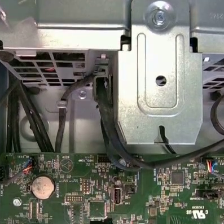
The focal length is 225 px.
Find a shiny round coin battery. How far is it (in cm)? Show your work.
Position in the image: (43, 184)
Edge pixels: (34, 195), (51, 179)
Size in pixels = √((51 − 34)² + (195 − 179)²) = 23 px
Physical size ≈ 2.0 cm
Depth = focal length × physical size / size in pixels = 225 × 2.0 / 23 = 19.6 cm
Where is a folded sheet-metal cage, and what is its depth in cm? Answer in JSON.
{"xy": [158, 68], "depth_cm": 12.5}
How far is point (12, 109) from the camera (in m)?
0.22
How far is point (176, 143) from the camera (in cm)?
12.4
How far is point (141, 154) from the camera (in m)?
0.21
